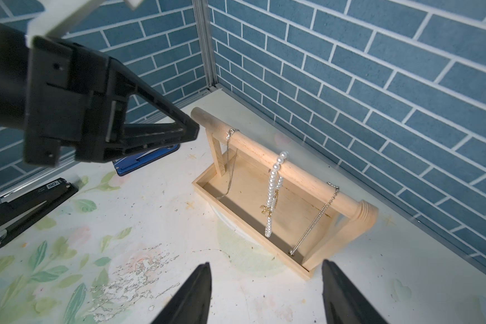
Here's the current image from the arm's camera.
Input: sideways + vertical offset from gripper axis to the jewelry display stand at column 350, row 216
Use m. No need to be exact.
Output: Right: 0.09 m and down: 0.04 m
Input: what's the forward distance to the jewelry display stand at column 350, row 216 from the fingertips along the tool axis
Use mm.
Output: 81 mm
